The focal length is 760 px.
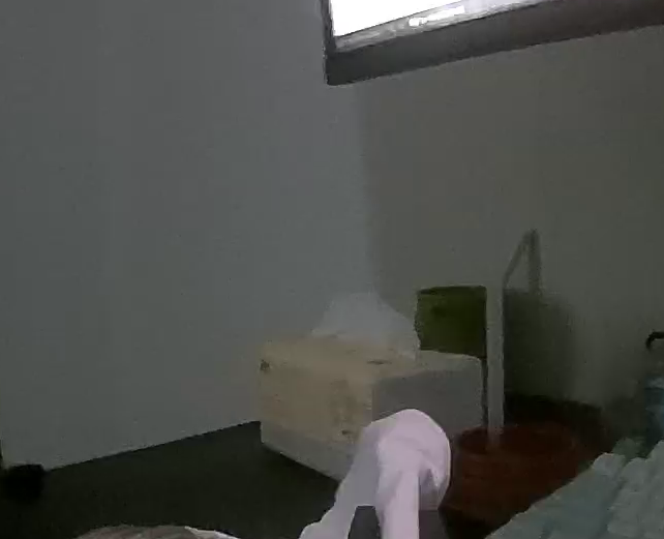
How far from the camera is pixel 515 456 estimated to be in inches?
16.52

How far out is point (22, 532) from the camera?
417 mm

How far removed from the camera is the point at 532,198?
2.240 feet

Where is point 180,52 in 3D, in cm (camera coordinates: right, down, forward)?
(-22.7, -32.5, 111.1)

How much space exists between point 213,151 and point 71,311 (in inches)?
17.56

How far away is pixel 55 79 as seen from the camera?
1286mm

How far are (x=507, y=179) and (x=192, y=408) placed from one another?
633mm

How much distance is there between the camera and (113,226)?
1320 millimetres

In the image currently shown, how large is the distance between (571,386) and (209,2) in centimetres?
73.2

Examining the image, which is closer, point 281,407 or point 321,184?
point 281,407

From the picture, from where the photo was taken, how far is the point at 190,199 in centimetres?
111.0

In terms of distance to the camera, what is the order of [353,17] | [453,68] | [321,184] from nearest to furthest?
[353,17], [453,68], [321,184]

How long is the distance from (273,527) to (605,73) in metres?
0.46

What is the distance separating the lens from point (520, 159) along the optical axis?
2.258 ft

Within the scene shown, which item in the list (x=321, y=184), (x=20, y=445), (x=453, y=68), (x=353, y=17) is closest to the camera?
(x=353, y=17)

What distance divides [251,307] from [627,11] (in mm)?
748

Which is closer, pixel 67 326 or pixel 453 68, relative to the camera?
pixel 453 68

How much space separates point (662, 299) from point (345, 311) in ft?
0.86

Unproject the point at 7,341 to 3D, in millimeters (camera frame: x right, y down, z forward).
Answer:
(-567, 117, 1264)

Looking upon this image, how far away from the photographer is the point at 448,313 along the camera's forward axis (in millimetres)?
649

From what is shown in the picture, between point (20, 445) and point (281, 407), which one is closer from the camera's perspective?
point (281, 407)

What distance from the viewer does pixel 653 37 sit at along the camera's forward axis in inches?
22.71

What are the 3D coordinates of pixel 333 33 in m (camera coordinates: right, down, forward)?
(0.000, -0.146, 0.463)
